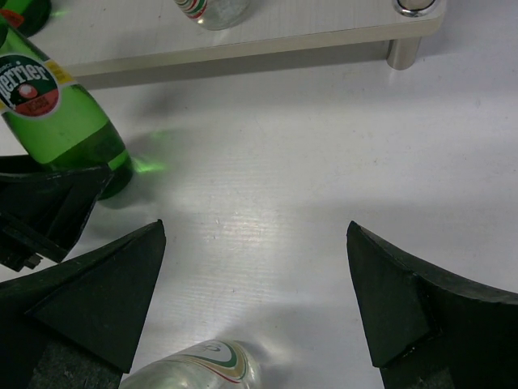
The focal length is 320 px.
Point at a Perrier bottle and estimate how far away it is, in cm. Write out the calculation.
Location: (54, 117)
Edge pixels: (19, 141), (80, 85)
Span in pixels = sqrt((80 - 19)^2 + (141 - 85)^2) = 83 px
Physical span ≈ 5.9 cm
Distance = focal length * physical span / span in pixels = 320 * 5.9 / 83 = 22.7 cm
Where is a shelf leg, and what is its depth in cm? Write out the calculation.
Location: (401, 49)
Edge pixels: (388, 49), (416, 55)
Span in pixels = sqrt((416 - 388)^2 + (55 - 49)^2) = 29 px
Physical span ≈ 2.4 cm
Distance = focal length * physical span / span in pixels = 320 * 2.4 / 29 = 26.5 cm
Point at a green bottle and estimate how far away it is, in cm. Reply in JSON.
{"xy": [27, 15], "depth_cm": 30.7}
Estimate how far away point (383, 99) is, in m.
0.283
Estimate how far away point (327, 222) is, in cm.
26.6
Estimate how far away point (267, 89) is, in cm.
31.4
